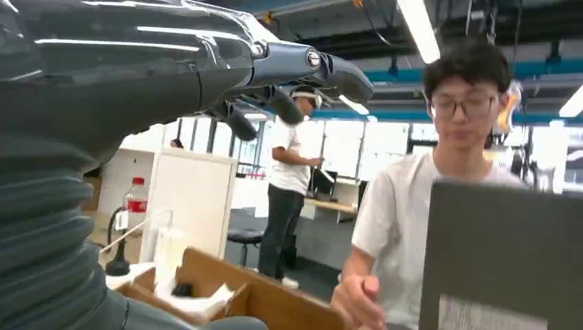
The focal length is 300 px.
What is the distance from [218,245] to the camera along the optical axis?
2.214 ft

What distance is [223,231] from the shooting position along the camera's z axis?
26.83 inches
